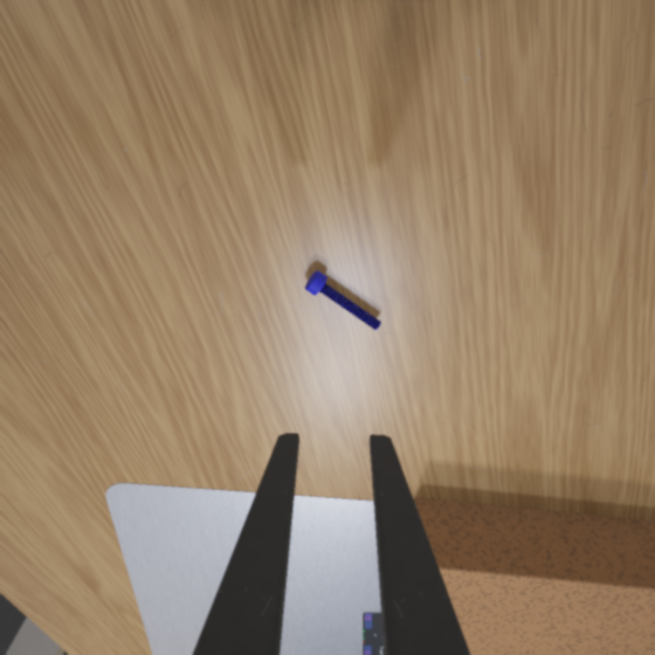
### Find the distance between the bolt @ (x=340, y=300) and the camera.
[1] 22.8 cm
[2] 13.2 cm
1

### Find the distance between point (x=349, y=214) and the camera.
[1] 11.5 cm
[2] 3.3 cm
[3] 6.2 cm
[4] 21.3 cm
4

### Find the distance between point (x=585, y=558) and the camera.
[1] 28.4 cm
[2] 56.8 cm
1

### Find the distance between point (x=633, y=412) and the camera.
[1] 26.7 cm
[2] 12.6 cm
1

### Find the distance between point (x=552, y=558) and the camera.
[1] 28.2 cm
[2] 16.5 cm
1

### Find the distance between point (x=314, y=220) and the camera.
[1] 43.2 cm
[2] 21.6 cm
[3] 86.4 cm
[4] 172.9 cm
2

